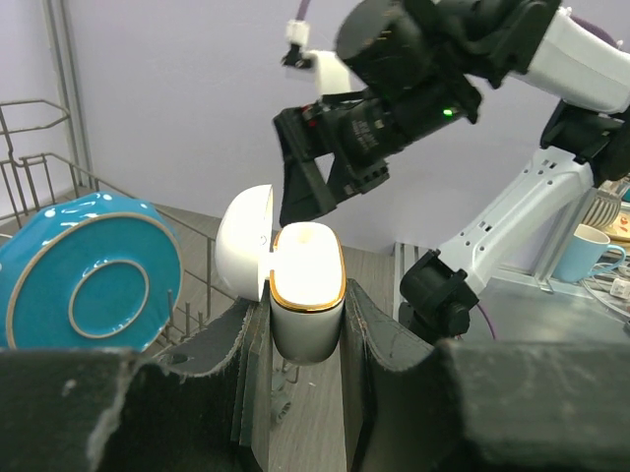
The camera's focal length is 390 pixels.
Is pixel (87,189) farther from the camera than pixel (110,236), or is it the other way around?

Of the pair pixel (87,189) and pixel (110,236), the one farther out is pixel (87,189).

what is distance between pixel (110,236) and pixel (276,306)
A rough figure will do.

Measured in 3D, the distance from pixel (110,236) to pixel (276,306) is 30 centimeters.

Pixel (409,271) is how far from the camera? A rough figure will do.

In this image, the depth of pixel (409,271) is roughly 50 centimeters.

